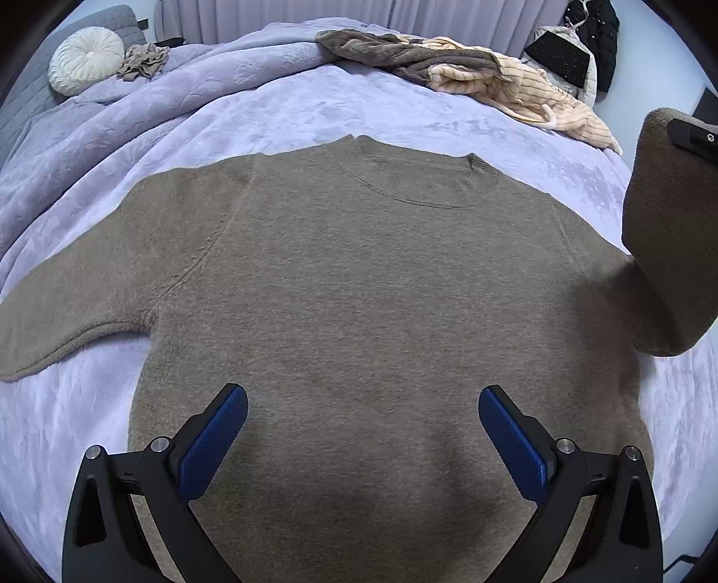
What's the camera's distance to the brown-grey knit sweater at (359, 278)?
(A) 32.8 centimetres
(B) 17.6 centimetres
B
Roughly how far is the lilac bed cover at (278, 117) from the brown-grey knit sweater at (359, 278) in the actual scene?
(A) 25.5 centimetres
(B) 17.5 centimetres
A
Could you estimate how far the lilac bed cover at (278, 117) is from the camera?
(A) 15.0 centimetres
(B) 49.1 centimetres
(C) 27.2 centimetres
C
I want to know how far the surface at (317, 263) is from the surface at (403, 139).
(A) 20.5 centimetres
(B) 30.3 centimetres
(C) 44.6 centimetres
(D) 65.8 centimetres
A
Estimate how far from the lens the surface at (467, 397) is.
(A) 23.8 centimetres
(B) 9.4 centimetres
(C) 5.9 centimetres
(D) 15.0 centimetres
D
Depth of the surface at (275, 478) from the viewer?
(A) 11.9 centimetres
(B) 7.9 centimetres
A
